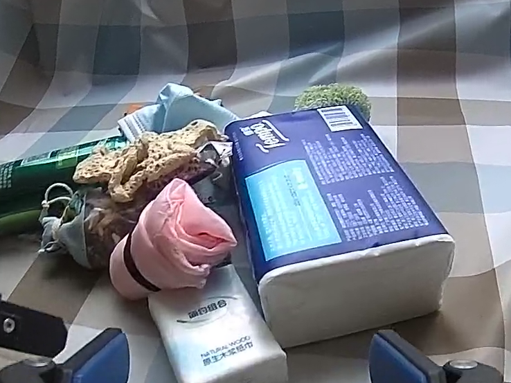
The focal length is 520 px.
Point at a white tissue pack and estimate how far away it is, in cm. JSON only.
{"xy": [226, 357], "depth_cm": 23.9}
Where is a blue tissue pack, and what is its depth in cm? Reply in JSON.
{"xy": [349, 251], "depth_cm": 24.2}
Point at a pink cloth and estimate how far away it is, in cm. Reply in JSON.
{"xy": [179, 238], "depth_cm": 26.5}
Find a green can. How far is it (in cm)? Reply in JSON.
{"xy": [3, 197], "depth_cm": 36.5}
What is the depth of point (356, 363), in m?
0.256
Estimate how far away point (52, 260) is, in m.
0.361
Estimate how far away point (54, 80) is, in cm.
63.5
